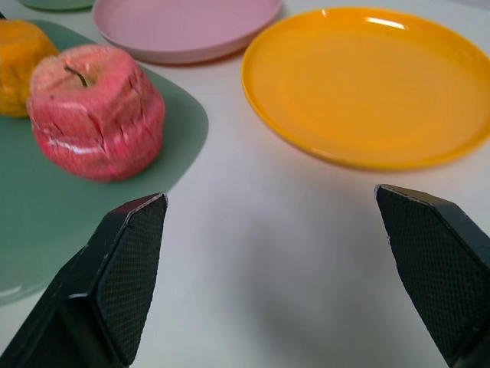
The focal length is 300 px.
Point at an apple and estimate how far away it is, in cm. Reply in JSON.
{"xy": [96, 110], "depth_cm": 15.8}
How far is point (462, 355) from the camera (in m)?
0.06
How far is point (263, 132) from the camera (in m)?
0.23
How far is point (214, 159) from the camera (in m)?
0.22
